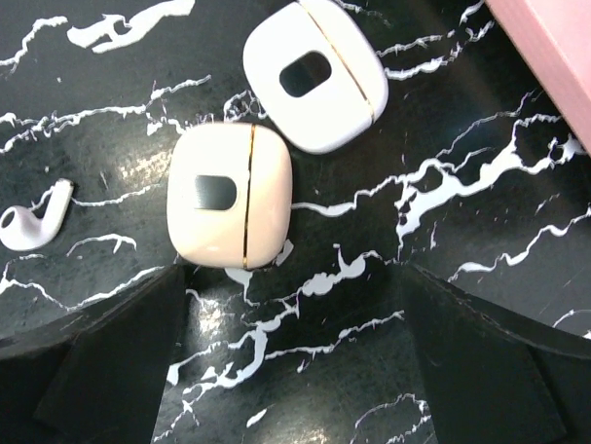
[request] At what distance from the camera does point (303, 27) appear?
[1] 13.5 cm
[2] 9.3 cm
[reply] [1]
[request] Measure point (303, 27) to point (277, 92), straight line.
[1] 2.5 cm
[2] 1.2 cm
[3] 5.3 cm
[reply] [1]
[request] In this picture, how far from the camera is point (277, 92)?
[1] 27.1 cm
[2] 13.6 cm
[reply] [2]
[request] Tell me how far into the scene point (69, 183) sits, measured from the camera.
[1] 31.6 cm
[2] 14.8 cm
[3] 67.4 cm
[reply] [2]
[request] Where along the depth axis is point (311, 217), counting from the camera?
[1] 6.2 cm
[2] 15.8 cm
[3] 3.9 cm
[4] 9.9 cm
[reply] [2]
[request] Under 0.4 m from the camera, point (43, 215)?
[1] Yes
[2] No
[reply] [1]
